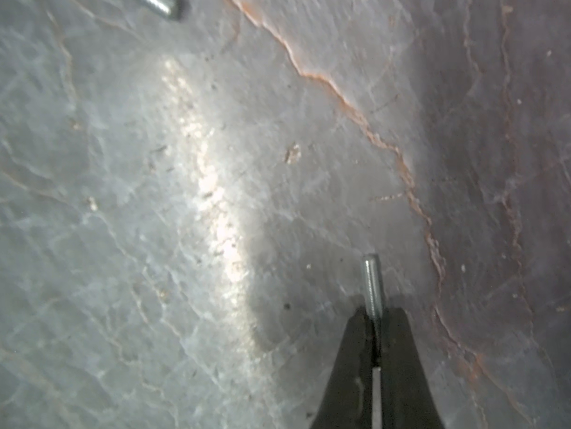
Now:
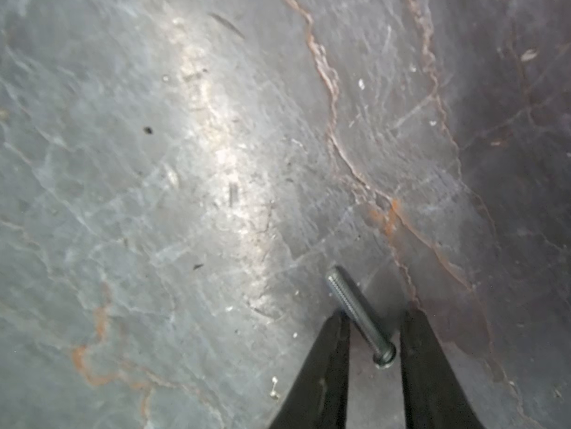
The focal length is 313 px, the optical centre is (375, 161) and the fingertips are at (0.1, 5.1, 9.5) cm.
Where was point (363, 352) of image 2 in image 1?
out of view
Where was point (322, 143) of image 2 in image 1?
[427, 313]
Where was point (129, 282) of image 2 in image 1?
out of view
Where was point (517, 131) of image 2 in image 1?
out of view
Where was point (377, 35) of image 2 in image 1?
[479, 232]
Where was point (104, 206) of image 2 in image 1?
[237, 368]
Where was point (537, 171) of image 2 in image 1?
out of view
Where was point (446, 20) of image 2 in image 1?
[532, 221]
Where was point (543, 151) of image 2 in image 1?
out of view
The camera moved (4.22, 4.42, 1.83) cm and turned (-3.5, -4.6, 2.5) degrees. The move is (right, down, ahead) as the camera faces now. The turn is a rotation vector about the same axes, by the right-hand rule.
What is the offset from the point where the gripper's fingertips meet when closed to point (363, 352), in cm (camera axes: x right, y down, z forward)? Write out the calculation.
In image 1: out of view, so can't triangulate
Depth ≈ 10.3 cm
Right of the camera ≈ -0.4 cm
Down from the camera ≈ 5.9 cm
From the fingertips = (right, down, depth) − fingertips = (-0.4, 5.9, 10.3) − (0.1, 5.1, 9.5) = (-0.5, 0.8, 0.8) cm
If I closed now, would that point be between the fingertips? maybe
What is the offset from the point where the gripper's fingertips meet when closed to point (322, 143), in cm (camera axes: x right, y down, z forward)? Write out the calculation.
In image 1: (427, 313)
Lens distortion: small, but non-square pixels can throw off triangulation
Depth ≈ 8.7 cm
Right of the camera = (x − centre x) × depth / focal length = (322 − 375) × 8.7 / 313 = -1.5 cm
Down from the camera = (y − centre y) × depth / focal length = (143 − 161) × 8.7 / 313 = -0.5 cm
From the fingertips = (right, down, depth) − fingertips = (-1.5, -0.5, 8.7) − (0.1, 5.1, 9.5) = (-1.6, -5.6, -0.8) cm
If I closed now, would that point be between the fingertips? no
